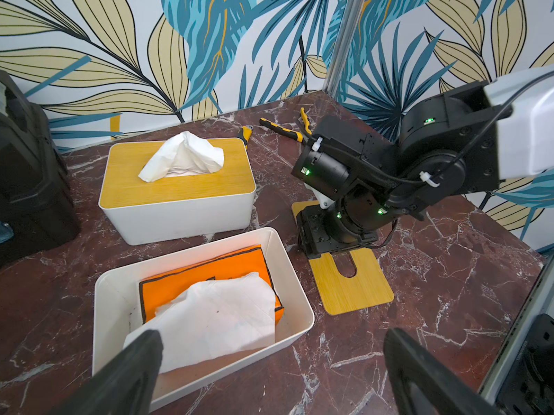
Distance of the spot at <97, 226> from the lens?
About 37.9 cm from the camera.
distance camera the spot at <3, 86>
Depth: 28.7 cm.
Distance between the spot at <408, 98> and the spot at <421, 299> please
52.3 cm
